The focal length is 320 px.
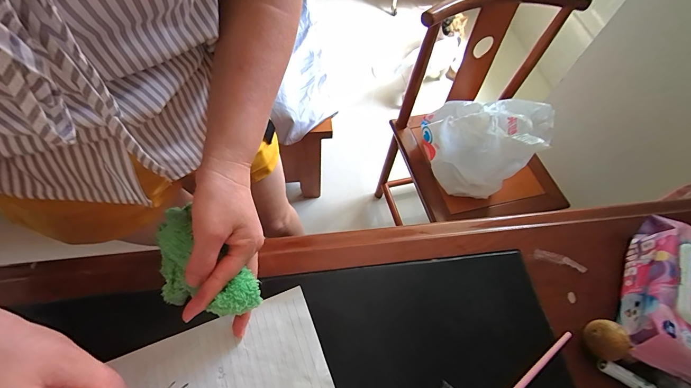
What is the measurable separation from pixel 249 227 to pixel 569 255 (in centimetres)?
37.0

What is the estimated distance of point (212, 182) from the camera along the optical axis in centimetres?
27.2

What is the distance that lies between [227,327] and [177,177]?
0.625 ft

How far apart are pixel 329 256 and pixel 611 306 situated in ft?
1.068

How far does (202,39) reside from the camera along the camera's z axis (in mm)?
278

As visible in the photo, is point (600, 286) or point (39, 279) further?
point (600, 286)

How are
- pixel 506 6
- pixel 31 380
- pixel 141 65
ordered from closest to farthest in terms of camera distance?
pixel 31 380
pixel 141 65
pixel 506 6

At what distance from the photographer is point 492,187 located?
0.796 m

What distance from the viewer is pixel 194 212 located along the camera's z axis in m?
0.271

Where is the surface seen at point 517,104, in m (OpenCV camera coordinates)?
(0.437, -0.228, 0.810)

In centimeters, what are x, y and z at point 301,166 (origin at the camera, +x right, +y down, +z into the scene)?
(-15.0, -9.4, 109.4)

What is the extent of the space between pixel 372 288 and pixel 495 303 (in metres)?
0.137

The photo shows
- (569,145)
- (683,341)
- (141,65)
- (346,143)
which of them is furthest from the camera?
(346,143)

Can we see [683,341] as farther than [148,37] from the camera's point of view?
Yes

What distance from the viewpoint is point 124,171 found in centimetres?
32.1

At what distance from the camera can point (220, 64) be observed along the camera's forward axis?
11.91 inches

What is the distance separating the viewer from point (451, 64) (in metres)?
1.596

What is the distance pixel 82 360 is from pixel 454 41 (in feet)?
5.445

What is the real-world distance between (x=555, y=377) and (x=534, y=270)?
0.362 ft

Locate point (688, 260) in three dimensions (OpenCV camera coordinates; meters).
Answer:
(0.359, 0.070, 0.333)

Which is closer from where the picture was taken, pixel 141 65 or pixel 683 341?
pixel 141 65

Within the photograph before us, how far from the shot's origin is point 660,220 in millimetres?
377

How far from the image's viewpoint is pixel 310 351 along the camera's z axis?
314mm
